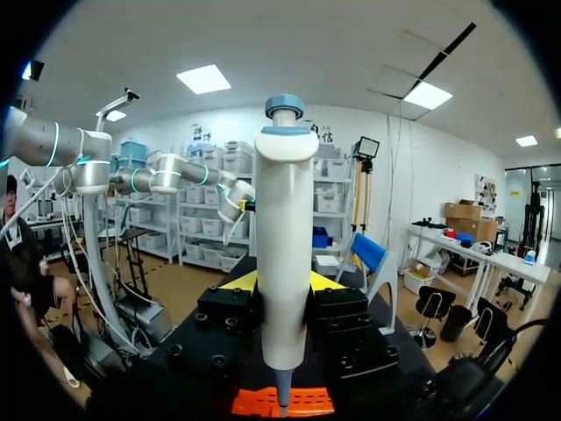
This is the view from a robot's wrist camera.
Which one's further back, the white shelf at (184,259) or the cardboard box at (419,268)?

The white shelf.

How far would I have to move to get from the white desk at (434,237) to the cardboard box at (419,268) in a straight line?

44.5 centimeters.

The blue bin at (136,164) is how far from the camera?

272.0 centimeters.

